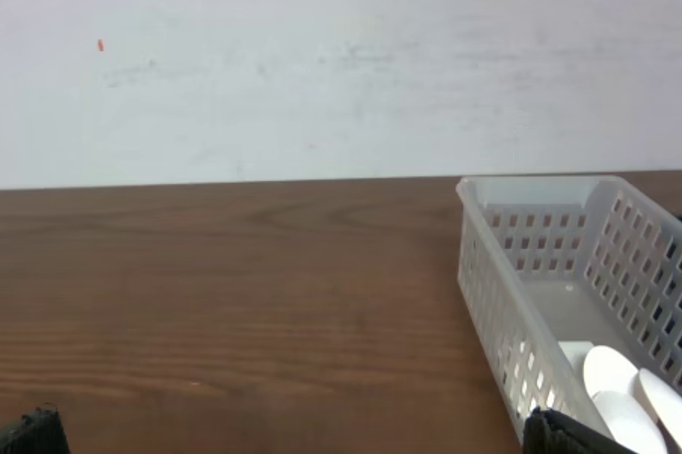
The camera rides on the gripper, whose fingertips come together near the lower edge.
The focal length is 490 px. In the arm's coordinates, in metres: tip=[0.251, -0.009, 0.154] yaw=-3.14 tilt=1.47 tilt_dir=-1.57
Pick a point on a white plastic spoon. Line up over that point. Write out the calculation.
White plastic spoon: at (669, 407)
Spot straight below the gripper: below the image
Error right in the image ~ 0.213 m
Error up in the image ~ 0.129 m
Image right, in the arm's axes = (cos(yaw), sin(yaw)) = (cos(-3.14), sin(-3.14)) = (-1.000, -0.002)
Image up, in the arm's axes = (-sin(yaw), cos(yaw)) = (0.002, -1.000)
Move = error right * image right + error up * image up = 0.213 * (-1.000, -0.002) + 0.129 * (0.002, -1.000) = (-0.213, -0.129) m
Target = tip + move = (0.251, -0.009) + (-0.213, -0.129) = (0.038, -0.138) m
Length of the move = sqrt((-0.213)**2 + (-0.129)**2) = 0.249 m
Already lined up (within 0.02 m)? 0.249 >= 0.02, so no
